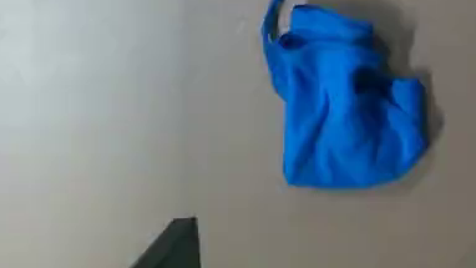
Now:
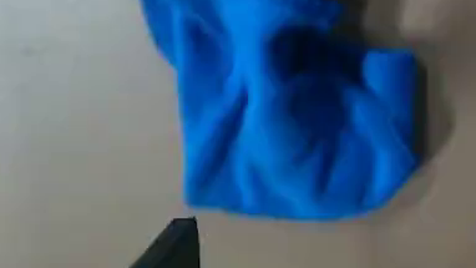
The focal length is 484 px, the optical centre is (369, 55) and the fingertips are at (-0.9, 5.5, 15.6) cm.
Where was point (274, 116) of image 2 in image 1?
[345, 120]
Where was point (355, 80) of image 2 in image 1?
[388, 97]
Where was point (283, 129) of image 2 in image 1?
[350, 127]
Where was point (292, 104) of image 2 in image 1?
[357, 112]
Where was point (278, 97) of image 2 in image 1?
[350, 108]
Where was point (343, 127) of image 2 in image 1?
[382, 126]
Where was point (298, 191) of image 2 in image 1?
[358, 166]
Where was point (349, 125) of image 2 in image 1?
[386, 123]
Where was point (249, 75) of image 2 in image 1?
[331, 98]
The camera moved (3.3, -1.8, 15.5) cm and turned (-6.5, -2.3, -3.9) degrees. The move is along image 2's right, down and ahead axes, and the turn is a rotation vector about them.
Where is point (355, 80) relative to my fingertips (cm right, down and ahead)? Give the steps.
Match in image 1: (388, 97)
Lens distortion: small
With the camera's turn undone = (388, 97) rotated by (6.5, 2.3, 3.9) degrees = (406, 44)
Parallax in x = 406 - 355 = 51 px
Pixels from centre = 406 - 369 = 37 px
Depth = (focal length × move right - pixels from centre × move ahead) / parallax = (484 × 3.3 - 37 × 15.5) / 51 = (1597.2 - 573.5) / 51 = 1023.7 / 51 = 20.1 cm
Right of the camera = (x - centre x) × depth / focal length = (355 - 369) × 20.1 / 484 = -0.6 cm
Down from the camera = (y - centre y) × depth / focal length = (80 - 55) × 20.1 / 484 = 1.0 cm
From the fingertips = (right, down, depth) - fingertips = (-0.6, 1.0, 20.1) - (-0.9, 5.5, 15.6) = (0.3, -4.5, 4.5) cm
Is that point where the fingertips would close? no
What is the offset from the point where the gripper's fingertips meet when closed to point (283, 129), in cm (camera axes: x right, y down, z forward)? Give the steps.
Match in image 1: (350, 127)
Lens distortion: small
With the camera's turn undone = (350, 127) rotated by (6.5, 2.3, 3.9) degrees = (367, 71)
Parallax in x = 367 - 283 = 84 px
Pixels from centre = 367 - 369 = -2 px
Depth = (focal length × move right - pixels from centre × move ahead) / parallax = (484 × 3.3 - (-2) × 15.5) / 84 = (1597.2 - (-31)) / 84 = 1628.2 / 84 = 19.4 cm
Right of the camera = (x - centre x) × depth / focal length = (283 - 369) × 19.4 / 484 = -3.4 cm
Down from the camera = (y - centre y) × depth / focal length = (129 - 55) × 19.4 / 484 = 3.0 cm
From the fingertips = (right, down, depth) - fingertips = (-3.4, 3.0, 19.4) - (-0.9, 5.5, 15.6) = (-2.5, -2.5, 3.8) cm
Is that point where the fingertips would close? no
